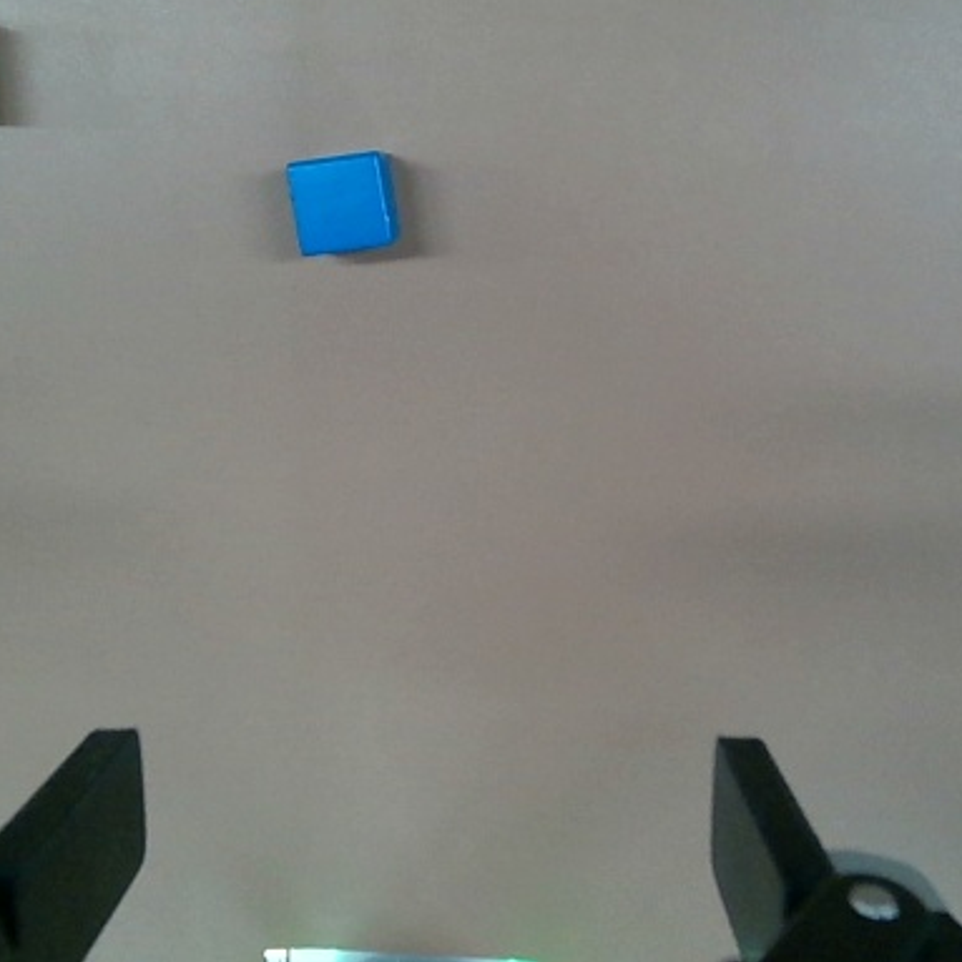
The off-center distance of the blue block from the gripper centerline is 0.070 meters left.
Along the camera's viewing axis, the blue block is 0.512 meters out.
